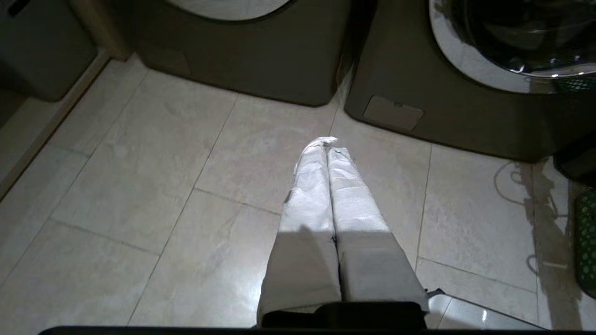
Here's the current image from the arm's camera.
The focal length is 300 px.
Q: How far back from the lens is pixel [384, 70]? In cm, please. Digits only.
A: 80.8
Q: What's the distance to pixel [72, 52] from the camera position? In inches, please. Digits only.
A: 38.0
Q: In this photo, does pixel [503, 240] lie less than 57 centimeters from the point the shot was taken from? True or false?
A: false
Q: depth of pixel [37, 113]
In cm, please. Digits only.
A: 95.5
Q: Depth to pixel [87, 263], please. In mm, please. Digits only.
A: 826
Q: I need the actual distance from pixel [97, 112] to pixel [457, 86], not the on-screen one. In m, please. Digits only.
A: 1.099
